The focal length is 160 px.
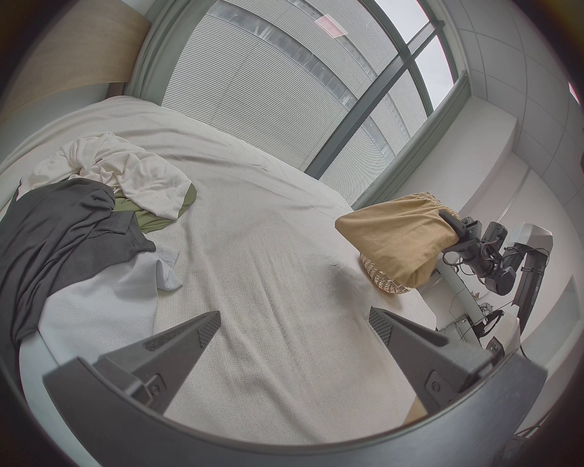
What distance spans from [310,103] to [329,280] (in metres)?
1.301

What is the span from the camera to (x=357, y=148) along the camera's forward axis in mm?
1325

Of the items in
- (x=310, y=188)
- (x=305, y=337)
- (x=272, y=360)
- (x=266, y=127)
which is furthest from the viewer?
(x=266, y=127)

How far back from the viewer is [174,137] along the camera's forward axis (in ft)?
1.363

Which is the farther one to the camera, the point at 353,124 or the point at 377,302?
the point at 353,124

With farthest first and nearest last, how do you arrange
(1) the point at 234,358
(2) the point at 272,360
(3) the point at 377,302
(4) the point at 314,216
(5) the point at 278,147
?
(5) the point at 278,147 → (4) the point at 314,216 → (3) the point at 377,302 → (2) the point at 272,360 → (1) the point at 234,358

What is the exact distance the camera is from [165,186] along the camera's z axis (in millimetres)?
242

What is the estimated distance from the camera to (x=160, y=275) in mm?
150

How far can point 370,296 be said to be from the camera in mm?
430

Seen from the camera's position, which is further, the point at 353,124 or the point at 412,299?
the point at 353,124

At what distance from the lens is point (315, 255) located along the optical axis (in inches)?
16.64

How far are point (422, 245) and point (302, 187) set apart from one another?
0.700 m

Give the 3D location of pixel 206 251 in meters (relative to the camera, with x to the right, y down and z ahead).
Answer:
(-0.139, 0.029, 0.239)

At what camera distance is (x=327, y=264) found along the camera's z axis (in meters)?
0.424

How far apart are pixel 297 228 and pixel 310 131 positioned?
44.10 inches

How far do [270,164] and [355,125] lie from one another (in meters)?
0.900

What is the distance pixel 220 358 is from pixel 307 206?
587 millimetres

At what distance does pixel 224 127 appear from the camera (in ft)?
3.062

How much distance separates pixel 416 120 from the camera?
1205 millimetres

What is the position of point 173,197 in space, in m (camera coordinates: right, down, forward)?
(-0.219, -0.067, 0.246)

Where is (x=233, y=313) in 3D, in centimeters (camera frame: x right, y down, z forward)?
(-8.0, 11.0, 19.8)
